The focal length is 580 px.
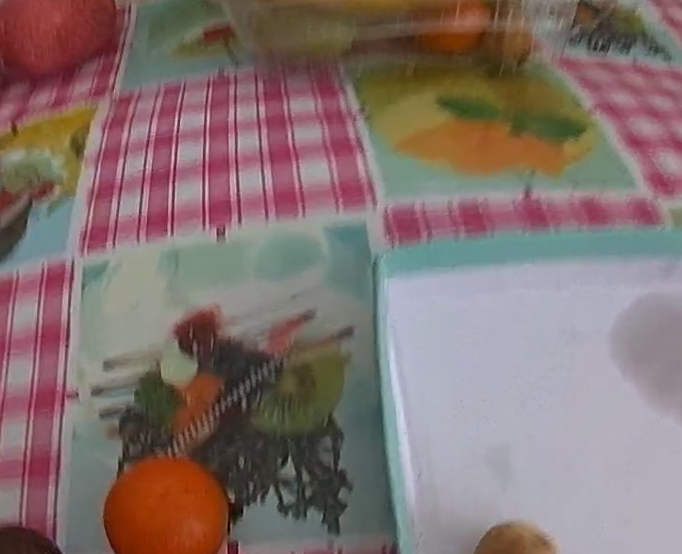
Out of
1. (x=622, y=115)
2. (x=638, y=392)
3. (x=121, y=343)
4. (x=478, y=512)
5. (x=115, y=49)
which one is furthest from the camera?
(x=115, y=49)

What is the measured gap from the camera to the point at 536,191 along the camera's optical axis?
0.23 metres

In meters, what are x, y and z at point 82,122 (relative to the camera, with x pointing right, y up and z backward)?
(-0.131, 0.090, -0.283)

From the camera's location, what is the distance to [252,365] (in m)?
0.19

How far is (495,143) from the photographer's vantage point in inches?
9.72

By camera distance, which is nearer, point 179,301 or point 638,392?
point 638,392

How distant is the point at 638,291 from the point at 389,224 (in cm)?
9.9

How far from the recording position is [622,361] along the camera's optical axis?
187mm

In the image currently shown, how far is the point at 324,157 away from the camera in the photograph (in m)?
0.24

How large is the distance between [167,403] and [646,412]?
16.6 cm

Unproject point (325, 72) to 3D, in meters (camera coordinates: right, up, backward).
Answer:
(-0.004, 0.109, -0.294)

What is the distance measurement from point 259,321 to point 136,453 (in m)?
0.06

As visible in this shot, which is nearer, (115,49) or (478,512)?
(478,512)

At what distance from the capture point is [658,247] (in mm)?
191

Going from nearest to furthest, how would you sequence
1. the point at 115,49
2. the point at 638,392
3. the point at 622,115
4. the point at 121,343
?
1. the point at 638,392
2. the point at 121,343
3. the point at 622,115
4. the point at 115,49

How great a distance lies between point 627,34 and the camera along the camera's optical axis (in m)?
0.33

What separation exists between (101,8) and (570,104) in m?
0.27

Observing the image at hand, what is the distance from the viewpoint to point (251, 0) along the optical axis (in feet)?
0.80

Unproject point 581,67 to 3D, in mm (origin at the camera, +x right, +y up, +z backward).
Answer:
(138, 126, -297)

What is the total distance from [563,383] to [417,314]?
0.180ft

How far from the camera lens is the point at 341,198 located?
0.752ft

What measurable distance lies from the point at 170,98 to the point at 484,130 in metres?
0.16

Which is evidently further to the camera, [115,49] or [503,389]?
[115,49]
